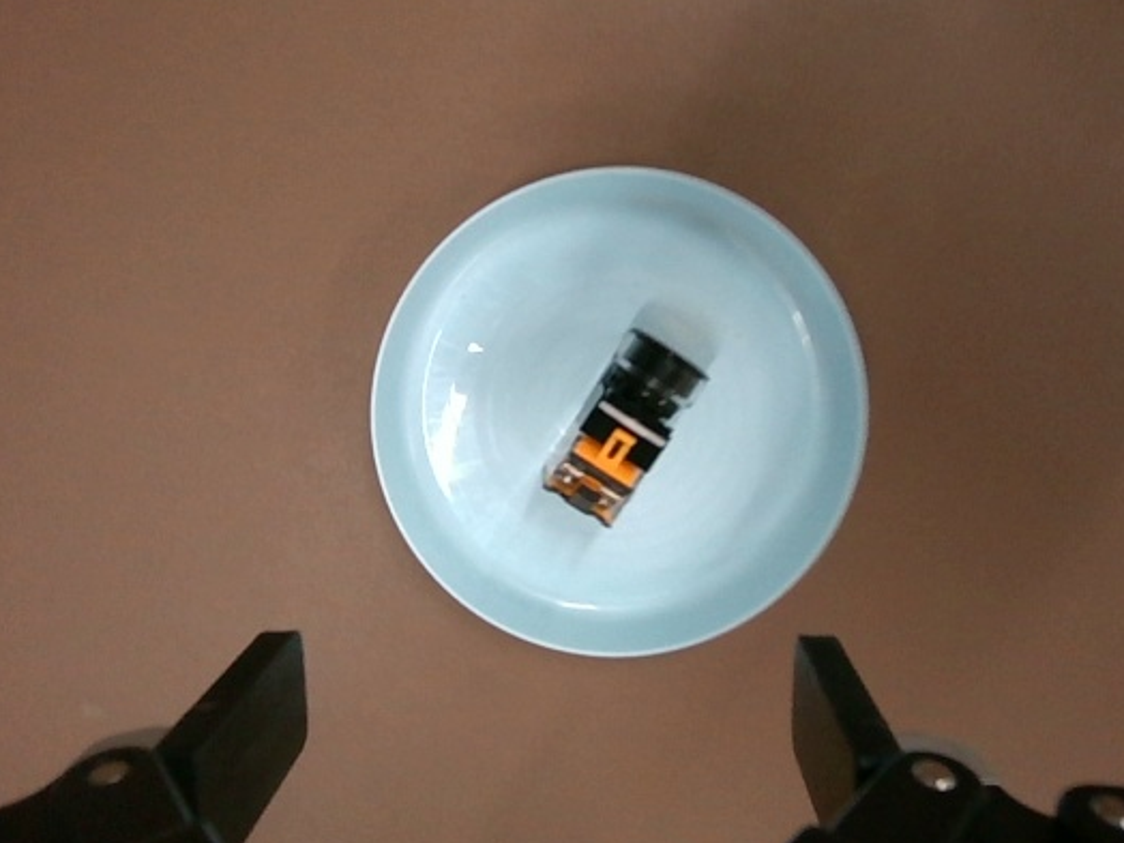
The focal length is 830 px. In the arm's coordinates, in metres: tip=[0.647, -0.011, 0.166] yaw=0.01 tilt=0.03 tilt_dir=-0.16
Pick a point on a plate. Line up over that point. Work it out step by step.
Plate: at (492, 339)
Where the gripper would land: (563, 505)
Offset right in the picture: about -0.025 m
Offset up in the picture: about 0.059 m
Picture right, in the arm's axes = (cos(yaw), sin(yaw)) = (cos(0.01), sin(0.01)) = (1.000, 0.010)
Picture up, in the arm's axes = (-sin(yaw), cos(yaw)) = (-0.010, 1.000)
Move = offset right * picture right + offset up * picture up = -0.025 * (1.000, 0.010) + 0.059 * (-0.010, 1.000) = (-0.026, 0.059) m
New position = tip + move = (0.647, -0.011) + (-0.026, 0.059) = (0.621, 0.048) m
Length of the move = sqrt((-0.026)^2 + 0.059^2) = 0.064 m
Lined up before moving (within 0.02 m)? 0.064 >= 0.02, so no
